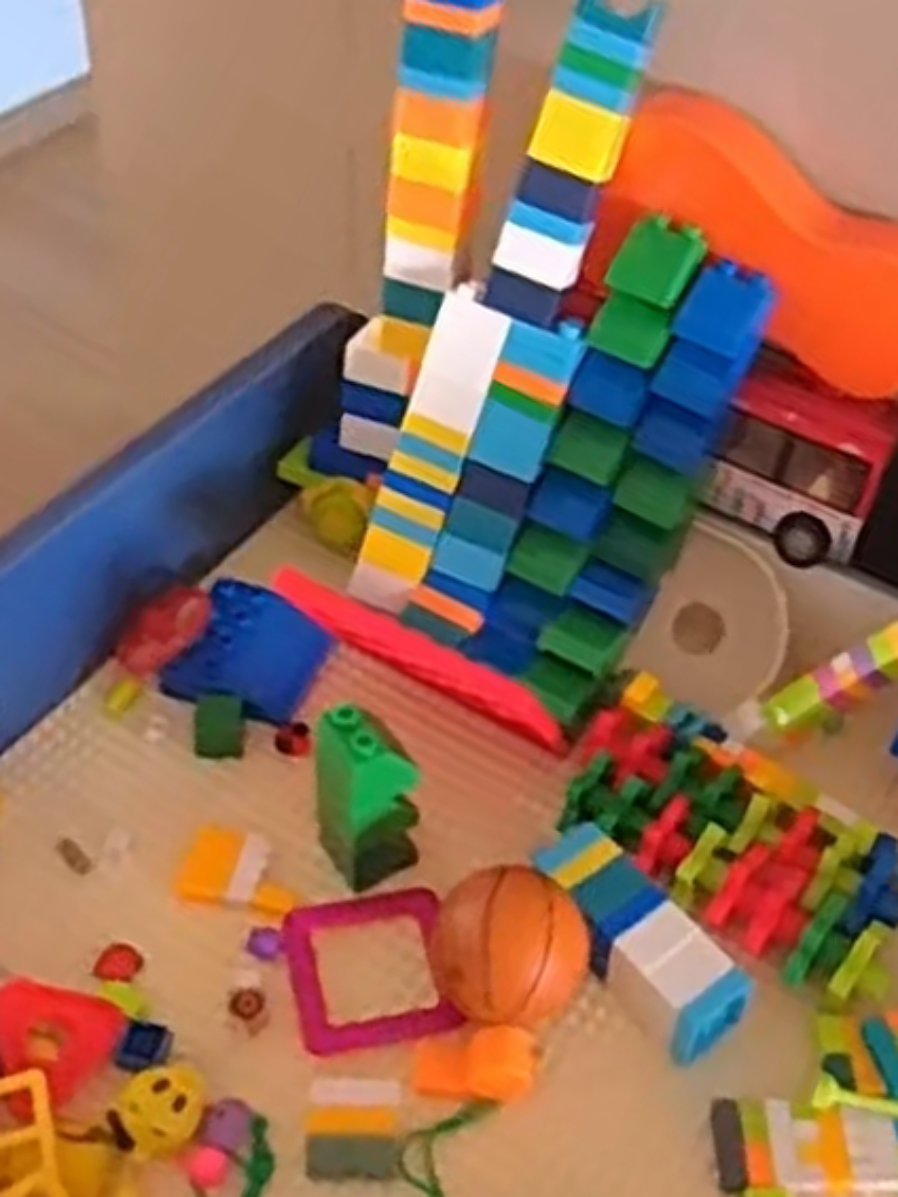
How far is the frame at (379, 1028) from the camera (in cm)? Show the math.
Opposite edges: (280, 937), (439, 906)
Real size ≈ 6.3 cm
Size in the image = sqrt((439 - 280)^2 + (937 - 906)^2) = 162 px
Focal length ≈ 1440 px
Depth = focal length * real size / size in the image = 1440 * 6.3 / 162 = 56.0 cm
